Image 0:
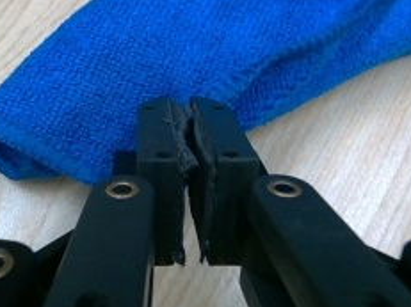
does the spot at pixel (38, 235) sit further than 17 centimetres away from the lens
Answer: No
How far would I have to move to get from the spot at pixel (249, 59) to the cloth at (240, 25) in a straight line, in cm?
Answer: 1.5
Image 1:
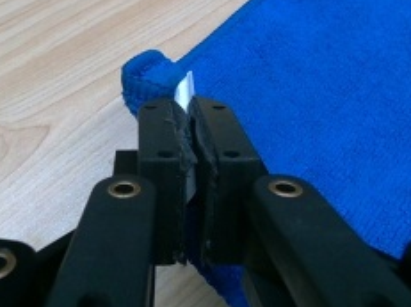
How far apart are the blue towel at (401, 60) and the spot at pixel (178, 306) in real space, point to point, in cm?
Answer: 15.8
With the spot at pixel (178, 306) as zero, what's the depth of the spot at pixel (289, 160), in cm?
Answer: 3.0
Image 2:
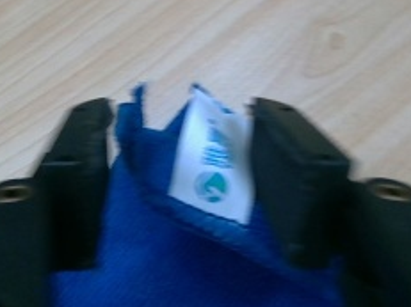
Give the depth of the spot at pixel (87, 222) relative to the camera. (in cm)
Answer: 7.8
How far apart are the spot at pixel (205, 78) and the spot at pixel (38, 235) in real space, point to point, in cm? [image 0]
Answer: 7.2
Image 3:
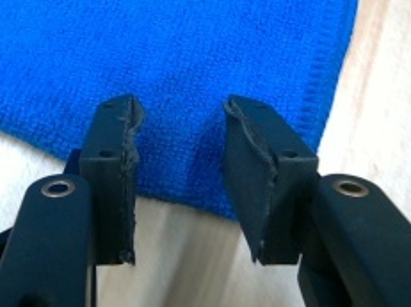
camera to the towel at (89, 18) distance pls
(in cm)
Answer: 12.2
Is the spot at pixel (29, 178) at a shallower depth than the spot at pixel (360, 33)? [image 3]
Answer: Yes
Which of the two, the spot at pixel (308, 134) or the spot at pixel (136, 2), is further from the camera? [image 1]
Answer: spot at pixel (136, 2)
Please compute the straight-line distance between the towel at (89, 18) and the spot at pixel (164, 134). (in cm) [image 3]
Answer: 5.1
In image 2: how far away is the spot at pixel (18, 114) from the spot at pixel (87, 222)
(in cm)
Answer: 11.7
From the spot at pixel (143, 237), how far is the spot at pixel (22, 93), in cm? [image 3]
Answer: 5.4
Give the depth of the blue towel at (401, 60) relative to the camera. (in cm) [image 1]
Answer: 20.2
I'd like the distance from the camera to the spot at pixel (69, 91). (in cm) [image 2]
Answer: 17.4
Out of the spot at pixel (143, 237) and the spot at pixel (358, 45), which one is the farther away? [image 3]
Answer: spot at pixel (358, 45)
